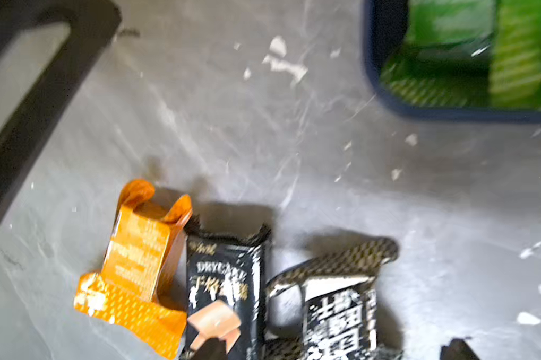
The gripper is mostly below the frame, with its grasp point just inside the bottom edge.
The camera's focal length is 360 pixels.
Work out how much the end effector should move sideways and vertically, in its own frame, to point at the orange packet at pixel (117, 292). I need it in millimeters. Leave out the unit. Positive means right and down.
[-115, 65]
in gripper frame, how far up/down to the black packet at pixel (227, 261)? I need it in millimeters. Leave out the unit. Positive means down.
38
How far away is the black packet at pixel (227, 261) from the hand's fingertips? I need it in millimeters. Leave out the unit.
97
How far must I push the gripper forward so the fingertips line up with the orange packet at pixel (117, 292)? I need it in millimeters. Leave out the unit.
81
